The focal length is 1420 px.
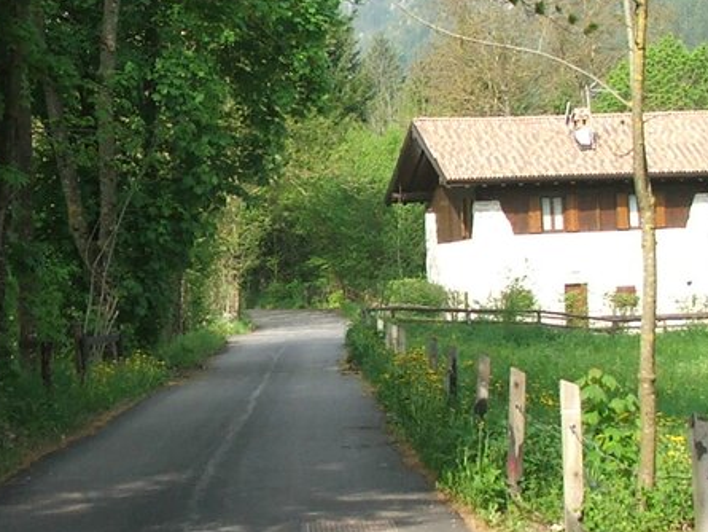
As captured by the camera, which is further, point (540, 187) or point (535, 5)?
point (540, 187)

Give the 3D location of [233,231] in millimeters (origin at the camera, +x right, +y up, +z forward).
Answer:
(-5415, 1543, 63138)

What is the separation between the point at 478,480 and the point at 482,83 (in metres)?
53.8

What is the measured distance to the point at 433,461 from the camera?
1446cm

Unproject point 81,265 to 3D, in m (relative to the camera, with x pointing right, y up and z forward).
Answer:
(-5.59, 0.02, 28.94)

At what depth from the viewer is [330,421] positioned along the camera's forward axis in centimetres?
2043

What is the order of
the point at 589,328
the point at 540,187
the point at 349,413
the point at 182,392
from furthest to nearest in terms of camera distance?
the point at 540,187 → the point at 589,328 → the point at 182,392 → the point at 349,413

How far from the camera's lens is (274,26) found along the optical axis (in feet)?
62.9

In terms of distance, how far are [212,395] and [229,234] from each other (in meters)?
36.2

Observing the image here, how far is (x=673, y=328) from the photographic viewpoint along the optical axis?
43960 millimetres

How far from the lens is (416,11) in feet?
39.6

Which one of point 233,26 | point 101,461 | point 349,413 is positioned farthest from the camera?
point 349,413

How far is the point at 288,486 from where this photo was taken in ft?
44.8

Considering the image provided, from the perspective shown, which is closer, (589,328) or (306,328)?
(589,328)

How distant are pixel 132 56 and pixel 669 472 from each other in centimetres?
2160

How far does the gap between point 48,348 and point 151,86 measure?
8.86 metres

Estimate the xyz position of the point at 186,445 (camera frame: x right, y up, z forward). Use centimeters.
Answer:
(-210, -223, 1782)

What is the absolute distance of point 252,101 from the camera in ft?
90.8

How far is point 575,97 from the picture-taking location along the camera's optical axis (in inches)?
2309

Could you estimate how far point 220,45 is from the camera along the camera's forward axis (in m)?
24.3

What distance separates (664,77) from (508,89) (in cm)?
1380

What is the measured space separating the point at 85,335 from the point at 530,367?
886 centimetres

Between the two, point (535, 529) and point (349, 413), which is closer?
point (535, 529)
